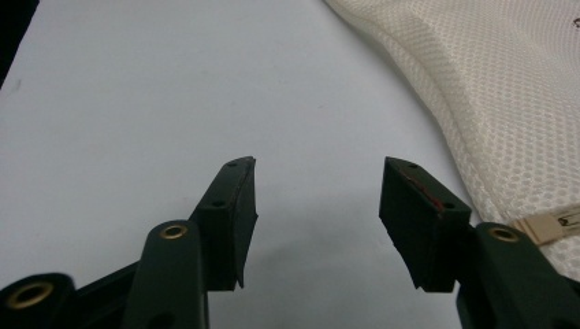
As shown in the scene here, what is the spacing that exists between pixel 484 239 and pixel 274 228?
79 millimetres

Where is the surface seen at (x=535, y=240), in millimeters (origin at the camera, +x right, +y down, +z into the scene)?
(94, 29, 112)

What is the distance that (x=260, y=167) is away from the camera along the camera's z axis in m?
0.14

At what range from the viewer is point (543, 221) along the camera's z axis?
11.4 centimetres

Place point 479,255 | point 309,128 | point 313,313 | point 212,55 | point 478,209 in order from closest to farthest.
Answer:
point 479,255, point 313,313, point 478,209, point 309,128, point 212,55

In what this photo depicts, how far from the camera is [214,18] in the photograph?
0.24 m

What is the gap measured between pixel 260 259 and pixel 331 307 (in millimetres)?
32

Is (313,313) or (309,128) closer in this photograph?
(313,313)

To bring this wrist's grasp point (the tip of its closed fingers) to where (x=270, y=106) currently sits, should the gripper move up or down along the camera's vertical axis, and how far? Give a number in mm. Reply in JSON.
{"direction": "up", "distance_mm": 41}

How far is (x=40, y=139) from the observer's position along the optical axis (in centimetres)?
15.3

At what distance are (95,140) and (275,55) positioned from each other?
126 mm

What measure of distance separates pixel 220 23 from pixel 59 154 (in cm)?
15.2

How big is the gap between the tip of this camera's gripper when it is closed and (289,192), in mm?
27

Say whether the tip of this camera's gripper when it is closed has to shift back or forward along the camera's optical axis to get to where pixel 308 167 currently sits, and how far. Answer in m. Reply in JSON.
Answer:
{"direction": "forward", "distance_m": 0.034}

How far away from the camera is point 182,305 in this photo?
0.158 ft

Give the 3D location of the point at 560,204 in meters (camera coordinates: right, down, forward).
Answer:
(0.109, 0.016, 0.118)

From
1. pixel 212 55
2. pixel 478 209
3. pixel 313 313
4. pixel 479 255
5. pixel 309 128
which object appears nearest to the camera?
pixel 479 255

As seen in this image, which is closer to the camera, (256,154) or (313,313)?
(313,313)

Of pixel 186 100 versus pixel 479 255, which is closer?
pixel 479 255

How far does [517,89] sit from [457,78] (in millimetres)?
33

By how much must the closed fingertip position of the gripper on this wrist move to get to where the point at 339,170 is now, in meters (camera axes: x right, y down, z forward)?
(0.015, -0.003, 0.034)

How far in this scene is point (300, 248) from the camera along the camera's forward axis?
120 mm

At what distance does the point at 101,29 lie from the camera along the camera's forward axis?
0.23m

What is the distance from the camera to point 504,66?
171 mm

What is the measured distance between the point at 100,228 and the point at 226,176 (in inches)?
2.95

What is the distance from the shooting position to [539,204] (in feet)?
0.40

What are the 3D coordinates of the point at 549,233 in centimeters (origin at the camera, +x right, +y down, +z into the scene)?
(9.9, 2.6, 11.1)
